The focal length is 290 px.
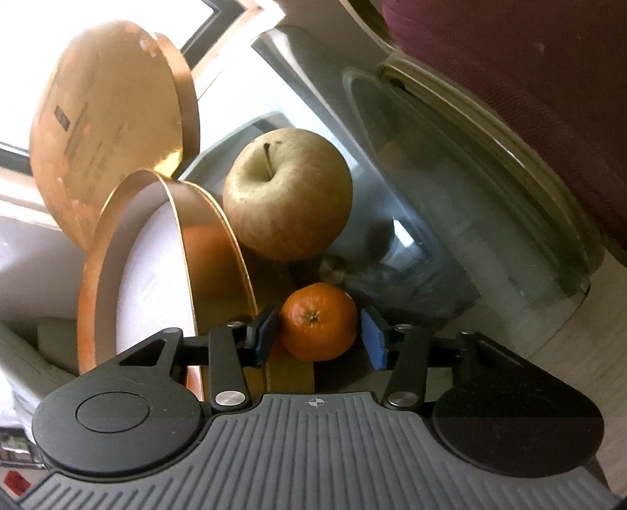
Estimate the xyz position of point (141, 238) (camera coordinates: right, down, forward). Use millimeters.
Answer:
(-223, -24, 321)

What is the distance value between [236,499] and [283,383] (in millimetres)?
104

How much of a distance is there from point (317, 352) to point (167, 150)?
287 millimetres

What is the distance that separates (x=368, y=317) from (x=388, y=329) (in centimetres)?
1.9

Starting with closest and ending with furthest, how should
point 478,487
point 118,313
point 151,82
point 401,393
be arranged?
point 478,487 → point 401,393 → point 151,82 → point 118,313

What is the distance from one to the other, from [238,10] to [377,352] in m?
0.56

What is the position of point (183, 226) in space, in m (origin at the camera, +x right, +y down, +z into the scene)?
(-0.073, -0.017, 0.146)

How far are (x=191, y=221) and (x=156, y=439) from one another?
130 mm

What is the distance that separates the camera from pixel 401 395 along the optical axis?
62 millimetres

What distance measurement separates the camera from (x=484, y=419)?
47 millimetres

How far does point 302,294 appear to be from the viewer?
0.459 ft

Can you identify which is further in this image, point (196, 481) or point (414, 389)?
point (414, 389)

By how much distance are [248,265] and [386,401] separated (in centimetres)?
11.6

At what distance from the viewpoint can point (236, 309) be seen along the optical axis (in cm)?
14.4

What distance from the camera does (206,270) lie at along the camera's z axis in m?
0.14

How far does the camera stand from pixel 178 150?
28.6cm

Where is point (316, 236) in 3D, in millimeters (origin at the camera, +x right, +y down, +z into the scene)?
(-1, -11, 146)

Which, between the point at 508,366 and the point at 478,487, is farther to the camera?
the point at 508,366

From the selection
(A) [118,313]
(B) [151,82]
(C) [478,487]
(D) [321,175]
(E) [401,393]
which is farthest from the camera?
(A) [118,313]

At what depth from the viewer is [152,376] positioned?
0.06 m

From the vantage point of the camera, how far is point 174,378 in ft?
0.23

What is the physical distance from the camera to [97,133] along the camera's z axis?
0.28 metres

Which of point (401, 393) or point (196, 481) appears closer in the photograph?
point (196, 481)
